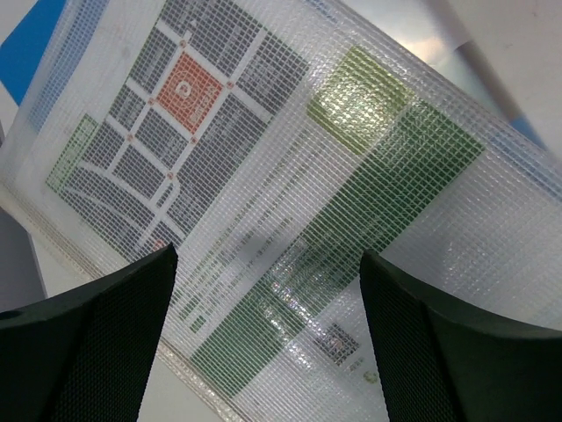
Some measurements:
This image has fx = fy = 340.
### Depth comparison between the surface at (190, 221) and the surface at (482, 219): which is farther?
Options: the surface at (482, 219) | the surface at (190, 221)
the surface at (190, 221)

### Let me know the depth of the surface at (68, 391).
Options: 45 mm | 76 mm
76 mm

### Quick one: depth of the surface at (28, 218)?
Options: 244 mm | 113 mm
244 mm

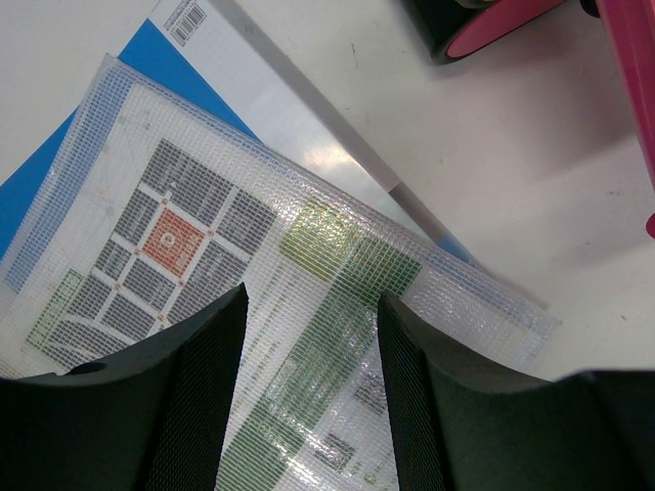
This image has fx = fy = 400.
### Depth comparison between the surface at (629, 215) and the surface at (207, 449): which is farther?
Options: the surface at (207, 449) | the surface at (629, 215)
the surface at (629, 215)

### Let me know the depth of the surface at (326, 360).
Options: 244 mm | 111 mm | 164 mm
244 mm

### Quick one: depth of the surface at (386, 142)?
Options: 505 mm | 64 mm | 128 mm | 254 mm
254 mm

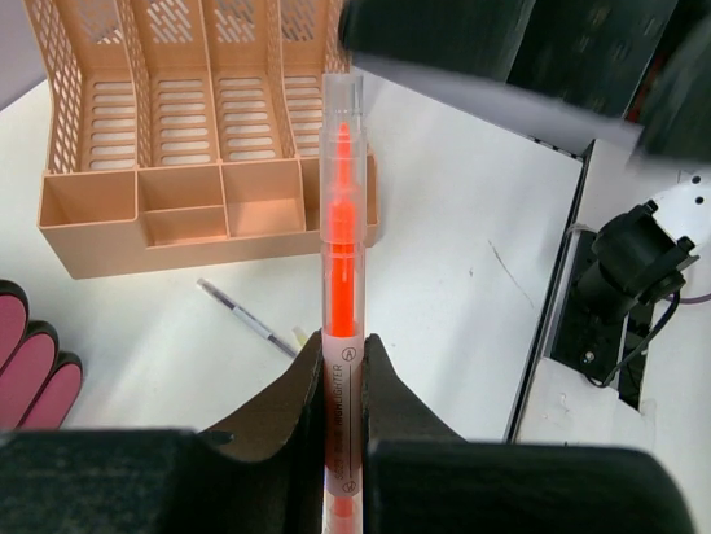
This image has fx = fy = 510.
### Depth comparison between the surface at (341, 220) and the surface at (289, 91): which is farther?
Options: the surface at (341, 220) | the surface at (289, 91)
the surface at (289, 91)

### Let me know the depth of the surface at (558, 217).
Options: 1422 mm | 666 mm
666 mm

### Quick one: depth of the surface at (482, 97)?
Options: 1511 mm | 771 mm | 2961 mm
771 mm

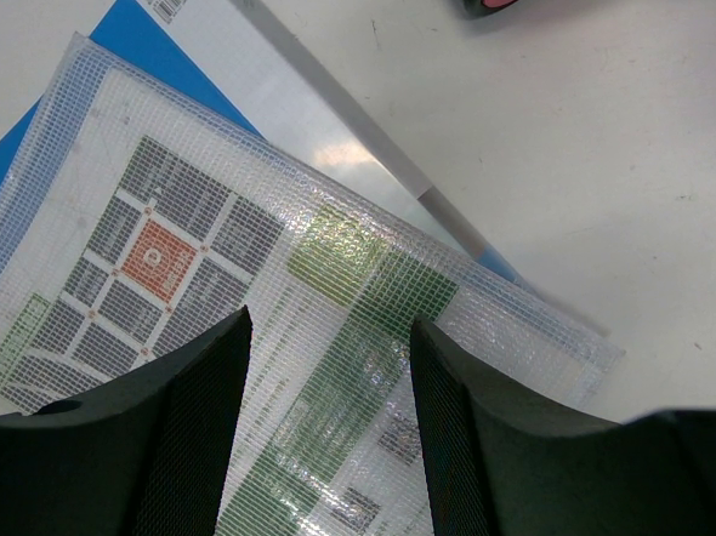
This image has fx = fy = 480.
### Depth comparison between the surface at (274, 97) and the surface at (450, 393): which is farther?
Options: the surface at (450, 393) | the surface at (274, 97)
the surface at (274, 97)

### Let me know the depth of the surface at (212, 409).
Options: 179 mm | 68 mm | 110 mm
110 mm

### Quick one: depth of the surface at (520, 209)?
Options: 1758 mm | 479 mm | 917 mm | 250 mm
250 mm

